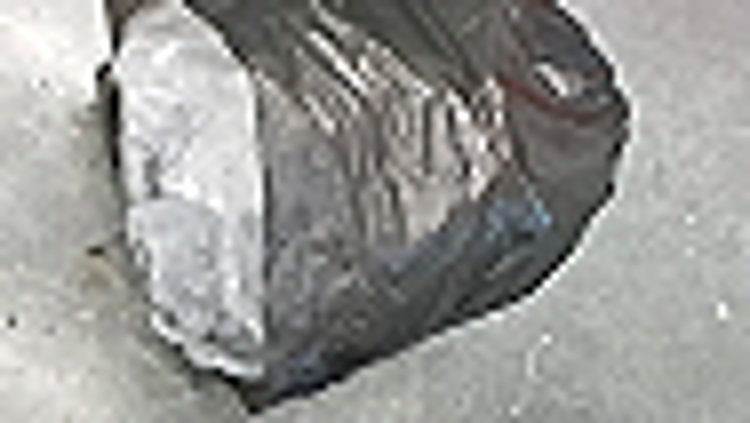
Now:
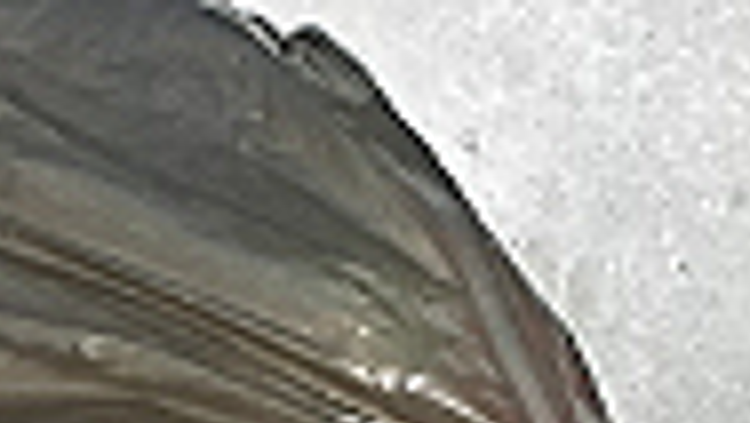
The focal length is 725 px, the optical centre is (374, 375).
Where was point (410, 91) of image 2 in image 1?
hidden
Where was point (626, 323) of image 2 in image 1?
hidden
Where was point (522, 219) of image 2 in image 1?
hidden
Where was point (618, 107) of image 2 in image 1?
hidden
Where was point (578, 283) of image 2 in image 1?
hidden
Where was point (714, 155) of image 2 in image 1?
hidden
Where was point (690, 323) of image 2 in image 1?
hidden
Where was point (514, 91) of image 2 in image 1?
hidden
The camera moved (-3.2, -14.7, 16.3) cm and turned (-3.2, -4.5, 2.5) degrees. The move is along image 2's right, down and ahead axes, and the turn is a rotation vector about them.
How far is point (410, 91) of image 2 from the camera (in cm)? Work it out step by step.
In image 1: hidden, so can't triangulate
Depth by eye: about 46.4 cm
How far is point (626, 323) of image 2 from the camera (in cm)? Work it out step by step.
In image 1: hidden, so can't triangulate
Depth by eye: about 52.2 cm
